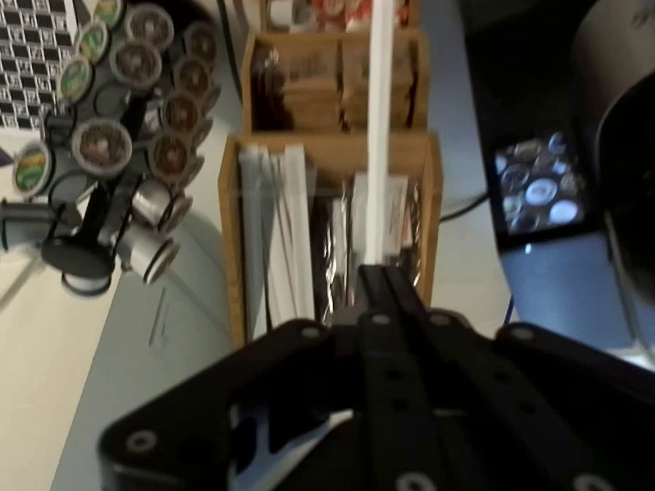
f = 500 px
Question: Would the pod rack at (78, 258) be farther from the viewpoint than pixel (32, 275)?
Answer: no

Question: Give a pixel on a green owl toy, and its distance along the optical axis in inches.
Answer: I can't tell, because I don't see any green owl toy.

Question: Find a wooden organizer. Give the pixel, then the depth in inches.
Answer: (431, 204), 14.9 in

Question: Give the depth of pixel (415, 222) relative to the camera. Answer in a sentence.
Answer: It's about 16.9 in away.

